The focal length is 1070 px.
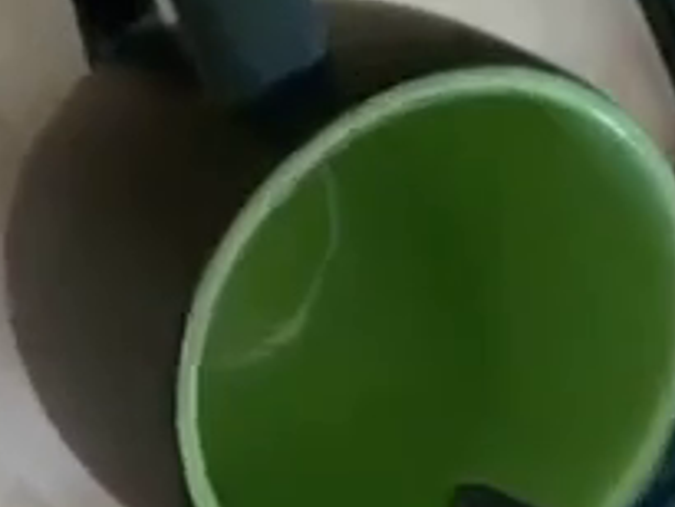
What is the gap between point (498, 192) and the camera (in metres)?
0.19

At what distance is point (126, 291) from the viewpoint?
144 mm

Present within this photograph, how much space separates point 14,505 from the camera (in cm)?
23.7

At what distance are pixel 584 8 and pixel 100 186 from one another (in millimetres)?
165

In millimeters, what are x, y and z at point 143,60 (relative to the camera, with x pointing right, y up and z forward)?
(-30, 30, 167)

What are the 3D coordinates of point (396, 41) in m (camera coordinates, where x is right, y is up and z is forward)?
(0.007, 0.028, 0.155)

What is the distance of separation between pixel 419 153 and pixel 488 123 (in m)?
0.02

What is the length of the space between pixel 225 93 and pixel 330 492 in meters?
0.08

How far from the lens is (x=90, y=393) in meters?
0.15

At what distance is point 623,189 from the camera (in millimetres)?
172

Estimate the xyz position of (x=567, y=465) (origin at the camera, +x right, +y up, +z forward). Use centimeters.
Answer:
(3.6, -3.5, 18.4)

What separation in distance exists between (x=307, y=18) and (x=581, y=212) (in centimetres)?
5.8

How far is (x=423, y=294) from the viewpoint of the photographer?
0.687ft

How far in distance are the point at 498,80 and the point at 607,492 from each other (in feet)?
0.23

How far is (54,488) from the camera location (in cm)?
24.1

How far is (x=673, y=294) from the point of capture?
0.578 ft

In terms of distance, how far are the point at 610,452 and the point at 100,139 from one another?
0.310 feet

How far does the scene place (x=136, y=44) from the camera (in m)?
0.17
